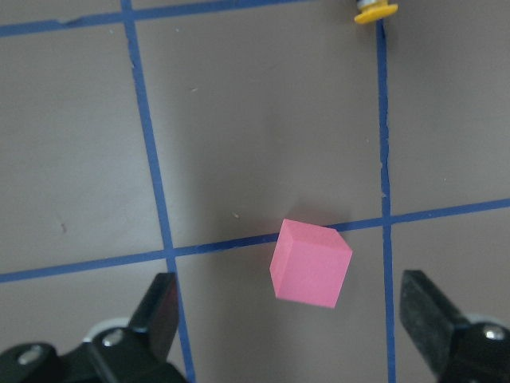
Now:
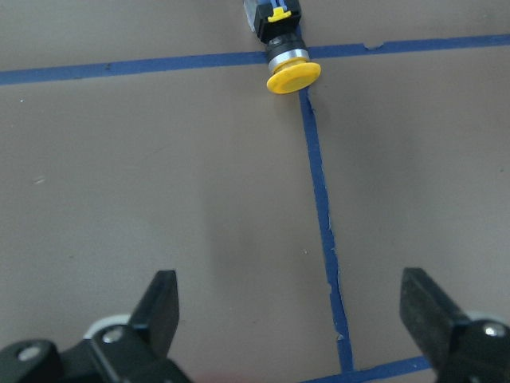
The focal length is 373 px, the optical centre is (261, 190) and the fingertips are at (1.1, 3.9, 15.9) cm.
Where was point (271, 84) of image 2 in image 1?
[358, 19]
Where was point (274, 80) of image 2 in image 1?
[361, 17]
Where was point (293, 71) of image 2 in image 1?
[377, 12]
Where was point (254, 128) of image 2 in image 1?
[340, 51]
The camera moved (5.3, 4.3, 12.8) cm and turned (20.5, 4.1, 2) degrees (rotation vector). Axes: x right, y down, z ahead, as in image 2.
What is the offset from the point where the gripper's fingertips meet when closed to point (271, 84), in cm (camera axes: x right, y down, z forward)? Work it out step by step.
Same point in image 1: (358, 19)
Lens distortion: small
Corrected for the turn = (358, 19) rotated by (-20.5, -4.1, -2) degrees = (319, 162)
Parallax in y = 162 − 84 = 78 px
Pixels from centre = 162 − 190 = -28 px
Depth = (focal length × move down − pixels from centre × move ahead) / parallax = (373 × 4.3 − (-28) × 12.8) / 78 = (1603.9 − (-358.4)) / 78 = 1962.3 / 78 = 25.2 cm
Right of the camera = (x − centre x) × depth / focal length = (271 − 261) × 25.2 / 373 = 0.7 cm
Down from the camera = (y − centre y) × depth / focal length = (84 − 190) × 25.2 / 373 = -7.2 cm
From the fingertips = (right, down, depth) − fingertips = (0.7, -7.2, 25.2) − (1.1, 3.9, 15.9) = (-0.4, -11.1, 9.3) cm
Is that point where the fingertips would close? no
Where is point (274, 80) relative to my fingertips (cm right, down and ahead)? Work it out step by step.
Same point in image 1: (361, 17)
Lens distortion: small
Corrected for the turn = (361, 17) rotated by (-20.5, -4.1, -2) degrees = (322, 160)
Parallax in y = 160 − 80 = 80 px
Pixels from centre = 160 − 190 = -30 px
Depth = (focal length × move down − pixels from centre × move ahead) / parallax = (373 × 4.3 − (-30) × 12.8) / 80 = (1603.9 − (-384)) / 80 = 1987.9 / 80 = 24.8 cm
Right of the camera = (x − centre x) × depth / focal length = (274 − 261) × 24.8 / 373 = 0.9 cm
Down from the camera = (y − centre y) × depth / focal length = (80 − 190) × 24.8 / 373 = -7.3 cm
From the fingertips = (right, down, depth) − fingertips = (0.9, -7.3, 24.8) − (1.1, 3.9, 15.9) = (-0.2, -11.2, 8.9) cm
Is that point where the fingertips would close? no
